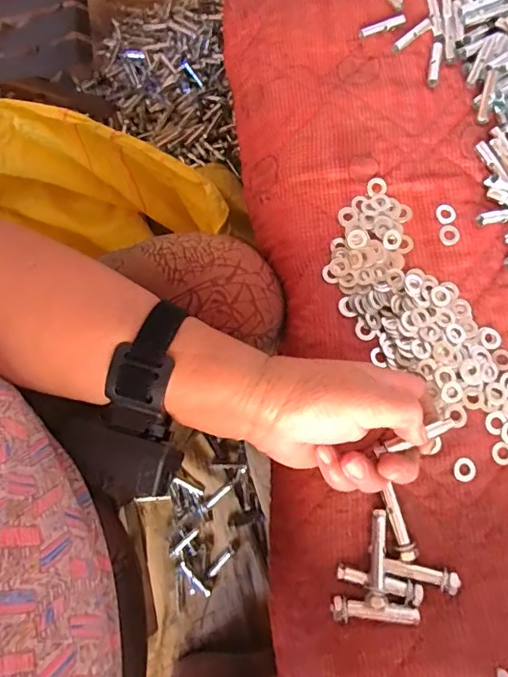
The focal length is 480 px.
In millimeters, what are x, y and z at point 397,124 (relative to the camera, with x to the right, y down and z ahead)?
(122, -182, 378)

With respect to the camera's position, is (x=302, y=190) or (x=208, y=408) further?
(x=302, y=190)

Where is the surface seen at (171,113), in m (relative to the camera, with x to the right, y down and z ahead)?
(-0.139, -0.380, 0.767)

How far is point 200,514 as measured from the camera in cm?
72.4

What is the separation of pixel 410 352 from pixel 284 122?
8.61 inches

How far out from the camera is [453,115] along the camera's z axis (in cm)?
38.1

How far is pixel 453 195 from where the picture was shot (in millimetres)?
369

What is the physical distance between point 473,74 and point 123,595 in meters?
0.493

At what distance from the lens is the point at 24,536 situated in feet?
0.914

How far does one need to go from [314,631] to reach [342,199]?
1.023 feet

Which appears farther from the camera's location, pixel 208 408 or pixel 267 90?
pixel 267 90

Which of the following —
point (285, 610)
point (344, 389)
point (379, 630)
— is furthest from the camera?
point (285, 610)

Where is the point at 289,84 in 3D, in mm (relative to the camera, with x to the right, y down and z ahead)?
(31, -226, 397)

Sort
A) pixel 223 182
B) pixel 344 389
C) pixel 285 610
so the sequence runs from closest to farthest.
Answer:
pixel 344 389 < pixel 285 610 < pixel 223 182

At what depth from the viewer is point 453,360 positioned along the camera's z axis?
0.351m

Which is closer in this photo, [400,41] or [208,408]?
[208,408]

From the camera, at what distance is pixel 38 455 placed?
0.987 feet

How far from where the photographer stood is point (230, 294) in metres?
0.348

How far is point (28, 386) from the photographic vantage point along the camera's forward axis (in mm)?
309

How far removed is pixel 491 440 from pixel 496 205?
0.184 meters

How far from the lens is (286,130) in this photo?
1.265ft

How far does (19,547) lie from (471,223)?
1.212 ft

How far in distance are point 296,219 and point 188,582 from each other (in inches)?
21.81
